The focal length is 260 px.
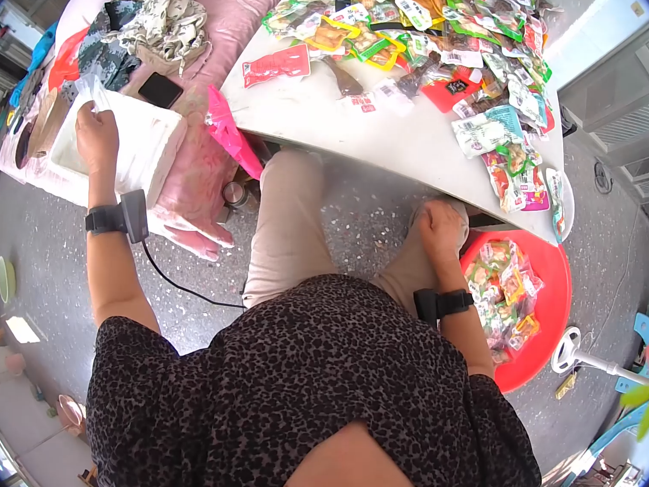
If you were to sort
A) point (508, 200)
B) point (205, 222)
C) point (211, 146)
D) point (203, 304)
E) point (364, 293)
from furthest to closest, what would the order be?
1. point (203, 304)
2. point (205, 222)
3. point (211, 146)
4. point (508, 200)
5. point (364, 293)

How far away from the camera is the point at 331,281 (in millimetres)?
435

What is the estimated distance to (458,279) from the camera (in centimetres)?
38.5

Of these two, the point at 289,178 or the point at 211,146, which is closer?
the point at 289,178

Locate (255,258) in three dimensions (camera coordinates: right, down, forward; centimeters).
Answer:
(-12.7, 2.8, 47.4)

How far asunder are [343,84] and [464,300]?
42.4cm

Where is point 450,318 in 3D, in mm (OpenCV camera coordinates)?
(203, 122, 375)

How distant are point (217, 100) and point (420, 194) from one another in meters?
0.719

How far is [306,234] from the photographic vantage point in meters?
0.467

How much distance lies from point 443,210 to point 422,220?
0.042 meters

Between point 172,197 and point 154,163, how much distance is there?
91 millimetres

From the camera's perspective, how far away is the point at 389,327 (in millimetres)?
262

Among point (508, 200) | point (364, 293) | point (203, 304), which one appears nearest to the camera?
point (364, 293)

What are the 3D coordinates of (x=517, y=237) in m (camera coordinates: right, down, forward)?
(0.821, -0.022, 0.890)

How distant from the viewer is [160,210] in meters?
0.475

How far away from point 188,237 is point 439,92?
66.6 centimetres

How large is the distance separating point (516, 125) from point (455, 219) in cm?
26.1

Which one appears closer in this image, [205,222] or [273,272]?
[273,272]

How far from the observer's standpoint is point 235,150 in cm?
45.2

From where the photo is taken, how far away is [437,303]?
0.396 meters

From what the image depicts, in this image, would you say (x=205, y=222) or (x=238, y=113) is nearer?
(x=238, y=113)

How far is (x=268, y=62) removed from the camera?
0.412 m

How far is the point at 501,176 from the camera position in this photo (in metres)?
0.400
